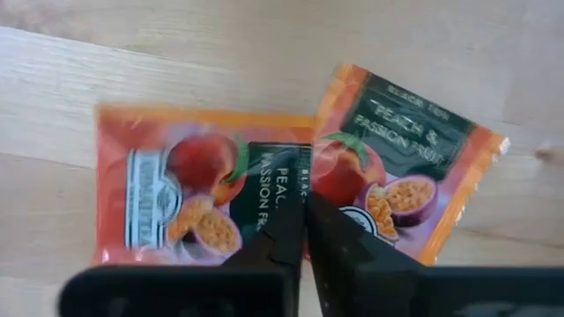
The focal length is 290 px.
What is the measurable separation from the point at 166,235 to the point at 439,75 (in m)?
0.10

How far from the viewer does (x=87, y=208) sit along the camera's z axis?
0.335 ft

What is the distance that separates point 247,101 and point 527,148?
0.312 feet

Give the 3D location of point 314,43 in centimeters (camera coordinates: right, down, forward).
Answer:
(1.1, -3.9, 9.5)

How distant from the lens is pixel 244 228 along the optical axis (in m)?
0.10

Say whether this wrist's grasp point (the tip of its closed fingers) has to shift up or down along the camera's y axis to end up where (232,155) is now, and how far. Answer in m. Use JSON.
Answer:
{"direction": "up", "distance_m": 0.020}

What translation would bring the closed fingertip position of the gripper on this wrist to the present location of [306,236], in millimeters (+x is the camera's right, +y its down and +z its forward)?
(-2, 6, -17)

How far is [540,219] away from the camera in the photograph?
95 millimetres

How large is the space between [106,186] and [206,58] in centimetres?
5.6

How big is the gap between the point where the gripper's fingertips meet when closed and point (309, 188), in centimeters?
1.4

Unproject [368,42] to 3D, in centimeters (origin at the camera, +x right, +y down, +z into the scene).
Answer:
(2.9, -3.8, 9.3)

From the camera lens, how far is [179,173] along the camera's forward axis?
9.7 centimetres

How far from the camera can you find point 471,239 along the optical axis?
96mm

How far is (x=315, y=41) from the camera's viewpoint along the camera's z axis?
95 millimetres

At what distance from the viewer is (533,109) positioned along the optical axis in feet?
0.31

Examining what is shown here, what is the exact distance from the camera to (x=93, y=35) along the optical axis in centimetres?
9.8

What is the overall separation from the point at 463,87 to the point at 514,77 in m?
0.02

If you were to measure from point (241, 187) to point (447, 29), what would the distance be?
0.09 m

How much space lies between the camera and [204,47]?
0.10m

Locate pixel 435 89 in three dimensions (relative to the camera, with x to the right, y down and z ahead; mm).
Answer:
(51, -23, 94)

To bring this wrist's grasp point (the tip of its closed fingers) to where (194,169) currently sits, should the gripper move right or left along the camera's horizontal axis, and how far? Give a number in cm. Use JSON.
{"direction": "left", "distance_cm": 4.0}

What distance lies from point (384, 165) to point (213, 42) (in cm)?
7.2
